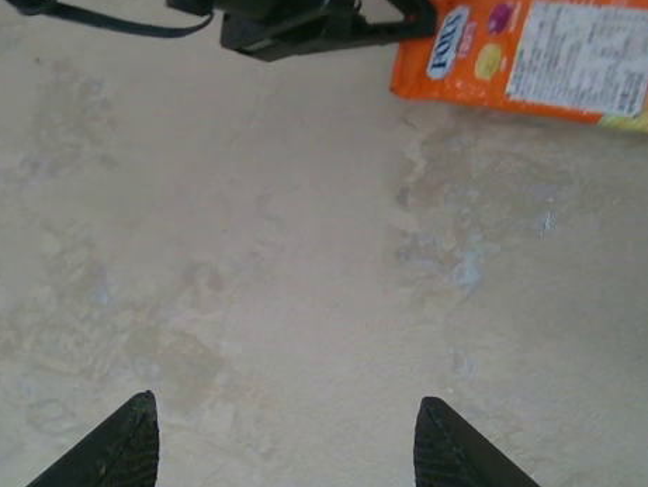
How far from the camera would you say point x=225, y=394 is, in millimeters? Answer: 292 mm from the camera.
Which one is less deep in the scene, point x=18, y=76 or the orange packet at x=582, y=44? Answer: The nearer one is the orange packet at x=582, y=44.
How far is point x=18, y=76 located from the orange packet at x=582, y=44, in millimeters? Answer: It's about 442 mm.
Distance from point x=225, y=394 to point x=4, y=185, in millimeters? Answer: Approximately 270 mm.
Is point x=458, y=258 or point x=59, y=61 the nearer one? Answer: Point x=458, y=258 is closer.
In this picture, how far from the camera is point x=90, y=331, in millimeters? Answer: Point x=90, y=331 sits about 338 mm away.
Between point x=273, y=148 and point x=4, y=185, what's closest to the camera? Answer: Point x=273, y=148 is closer.
